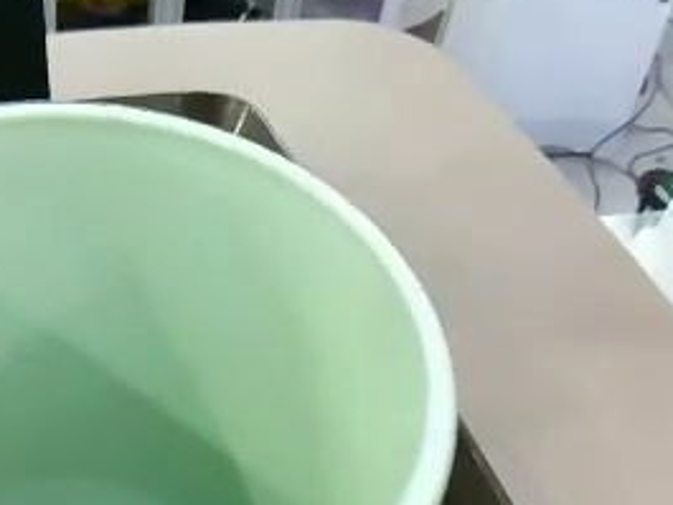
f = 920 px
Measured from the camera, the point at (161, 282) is 12.3 centimeters away.
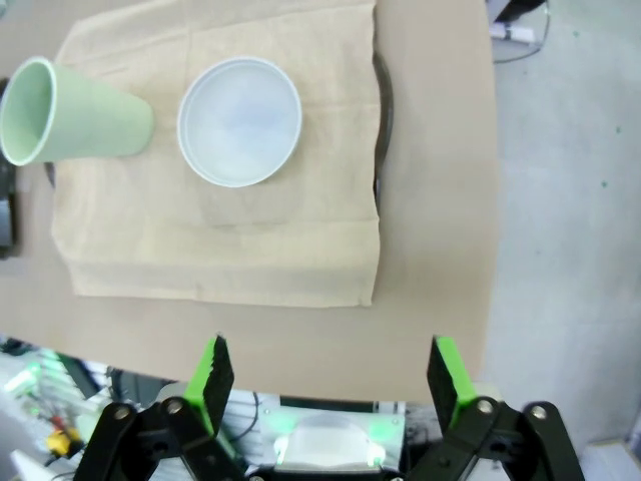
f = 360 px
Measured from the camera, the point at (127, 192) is 36.9 centimeters away.
